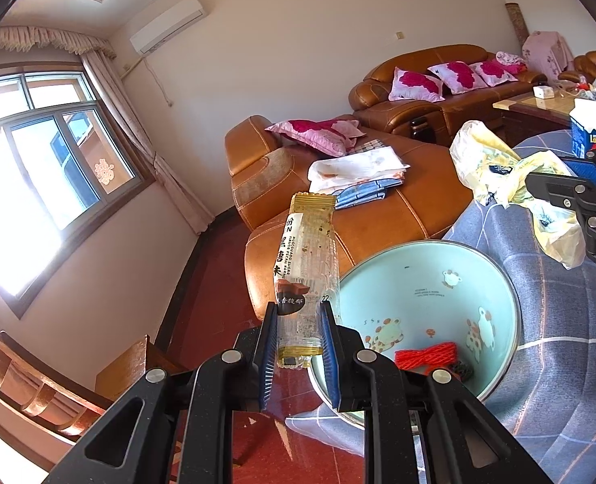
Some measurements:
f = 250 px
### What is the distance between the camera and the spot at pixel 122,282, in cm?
Approx. 126.9 cm.

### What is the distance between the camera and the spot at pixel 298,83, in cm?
Approx. 211.2 cm.

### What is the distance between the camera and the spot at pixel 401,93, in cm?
Approx. 168.7 cm.

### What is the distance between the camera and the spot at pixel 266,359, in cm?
Approx. 8.0 cm.

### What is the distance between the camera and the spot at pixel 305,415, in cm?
Approx. 39.3 cm.

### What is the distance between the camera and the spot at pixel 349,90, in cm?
Approx. 218.2 cm.

